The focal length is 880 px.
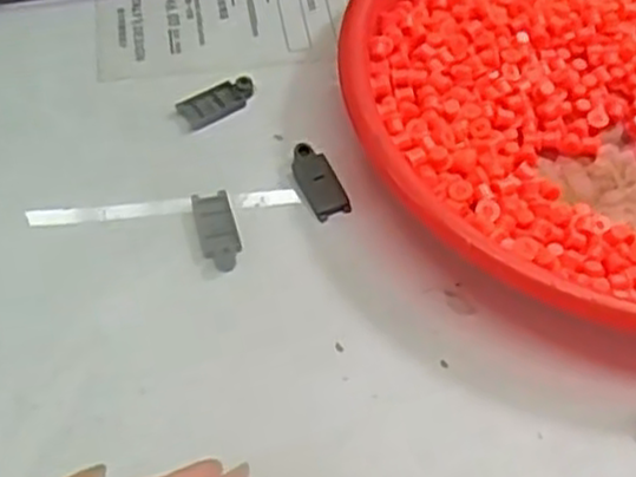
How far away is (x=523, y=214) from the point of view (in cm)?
34.3

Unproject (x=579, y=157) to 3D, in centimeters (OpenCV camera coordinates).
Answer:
(11.2, -3.5, 37.9)

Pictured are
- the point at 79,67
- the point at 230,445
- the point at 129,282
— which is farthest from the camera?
the point at 79,67

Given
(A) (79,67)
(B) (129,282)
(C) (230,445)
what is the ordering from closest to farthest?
(C) (230,445) < (B) (129,282) < (A) (79,67)

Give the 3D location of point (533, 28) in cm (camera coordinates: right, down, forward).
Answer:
(9.9, -9.6, 40.5)

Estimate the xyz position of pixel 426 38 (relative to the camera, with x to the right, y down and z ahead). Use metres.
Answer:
(0.048, -0.089, 0.392)

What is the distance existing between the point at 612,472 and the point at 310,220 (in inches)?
5.79

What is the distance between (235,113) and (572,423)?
0.629 ft

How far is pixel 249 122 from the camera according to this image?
1.274 ft

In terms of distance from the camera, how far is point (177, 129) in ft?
1.26

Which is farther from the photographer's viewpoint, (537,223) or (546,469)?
(537,223)

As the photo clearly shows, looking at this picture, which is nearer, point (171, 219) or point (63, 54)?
point (171, 219)

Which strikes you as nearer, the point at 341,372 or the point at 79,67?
the point at 341,372

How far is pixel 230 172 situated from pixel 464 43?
11.9cm

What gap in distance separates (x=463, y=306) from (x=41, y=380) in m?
0.16

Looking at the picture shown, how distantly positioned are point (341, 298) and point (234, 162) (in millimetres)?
79

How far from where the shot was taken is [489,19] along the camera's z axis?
405 millimetres

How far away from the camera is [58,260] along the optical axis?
0.34 metres

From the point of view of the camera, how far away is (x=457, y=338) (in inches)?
13.04

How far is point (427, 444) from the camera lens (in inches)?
12.06

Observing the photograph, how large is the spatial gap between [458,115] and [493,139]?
18 millimetres

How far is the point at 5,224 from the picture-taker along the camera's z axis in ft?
1.16

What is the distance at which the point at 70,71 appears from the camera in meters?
0.41
